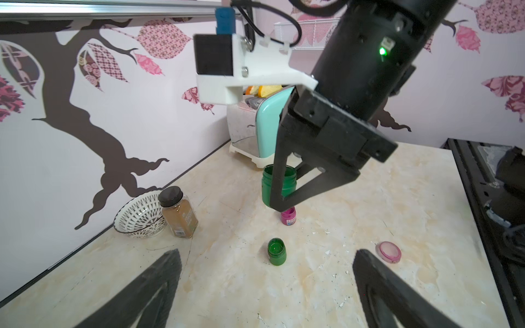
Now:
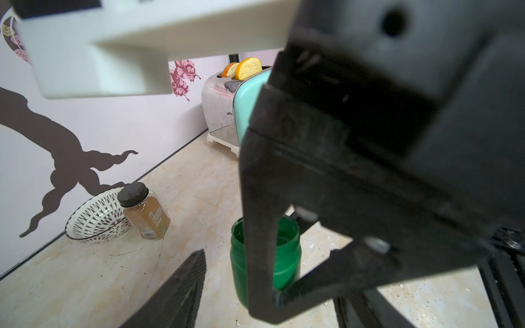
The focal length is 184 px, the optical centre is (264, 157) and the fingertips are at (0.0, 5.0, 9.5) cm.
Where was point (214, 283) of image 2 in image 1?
[237, 280]
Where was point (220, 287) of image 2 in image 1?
[243, 284]
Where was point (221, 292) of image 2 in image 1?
[244, 288]
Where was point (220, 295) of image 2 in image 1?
[243, 292]
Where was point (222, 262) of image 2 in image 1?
[245, 262]
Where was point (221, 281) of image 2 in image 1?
[244, 278]
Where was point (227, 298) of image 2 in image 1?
[250, 294]
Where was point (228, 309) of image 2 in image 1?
[251, 304]
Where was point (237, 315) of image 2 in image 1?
[259, 307]
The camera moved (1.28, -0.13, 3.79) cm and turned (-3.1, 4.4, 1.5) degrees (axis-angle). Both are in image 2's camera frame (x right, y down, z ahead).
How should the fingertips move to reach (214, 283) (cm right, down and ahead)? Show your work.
Same point in image 1: (237, 280)
Lens distortion: small
Corrected for the turn = (237, 280) rotated by (3.1, -4.4, -1.5) degrees = (227, 268)
Disparity in y = 268 - 283 = -15 px
Pixels from centre = 268 - 157 = 111 px
Depth = (focal length · move down - pixels from centre · move ahead) / disparity = (184 · (-0.13) - 111 · 3.79) / (-15) = (-23.92 - 420.69) / (-15) = -444.61 / (-15) = 29.6 cm
Right of the camera ≈ -8.1 cm
Down from the camera ≈ 19.2 cm
Offset = (right, down, depth) - fingertips = (-8.1, 19.2, 29.6) - (0.0, 5.0, 9.5) = (-8.1, 14.2, 20.1) cm
Between the fingers? no
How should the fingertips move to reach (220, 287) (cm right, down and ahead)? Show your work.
Same point in image 1: (243, 284)
Lens distortion: small, but non-square pixels can throw off triangulation
Estimated depth ≈ 28.4 cm
Right of the camera ≈ -6.8 cm
Down from the camera ≈ 19.0 cm
Offset = (right, down, depth) - fingertips = (-6.8, 19.0, 28.4) - (0.0, 5.0, 9.5) = (-6.8, 14.0, 18.9) cm
Between the fingers? no
